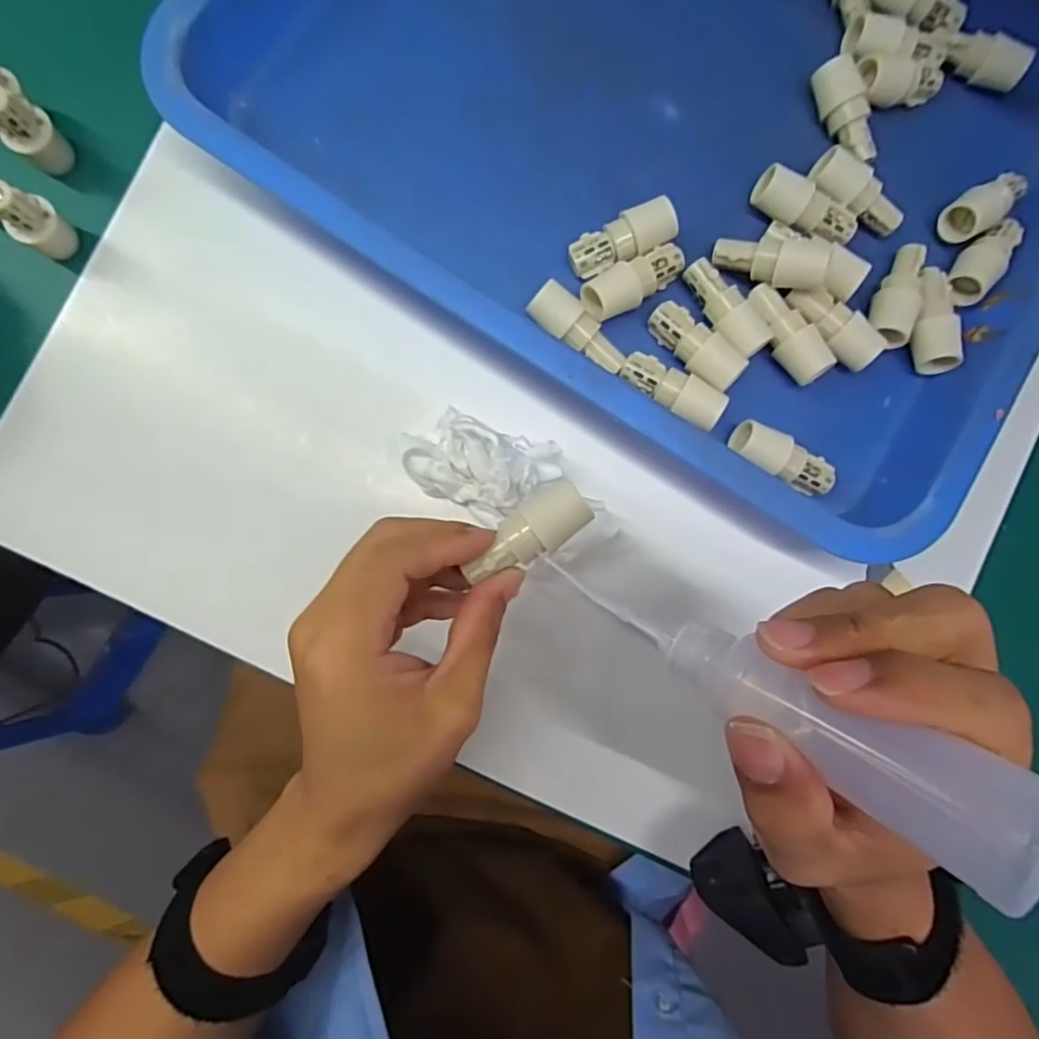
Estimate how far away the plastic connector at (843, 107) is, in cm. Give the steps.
Edges: (837, 55), (866, 161)
True size ≈ 5.9 cm
Size in pixels = √((866 − 837)² + (161 − 55)²) = 110 px
Focal length ≈ 600 px
Distance from the camera = focal length × true size ÷ size in pixels = 600 × 5.9 ÷ 110 = 32.2 cm
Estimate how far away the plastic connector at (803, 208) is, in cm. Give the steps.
Edges: (756, 182), (855, 232)
True size ≈ 5.7 cm
Size in pixels = √((855 − 756)² + (232 − 182)²) = 111 px
Distance from the camera = focal length × true size ÷ size in pixels = 600 × 5.7 ÷ 111 = 30.8 cm
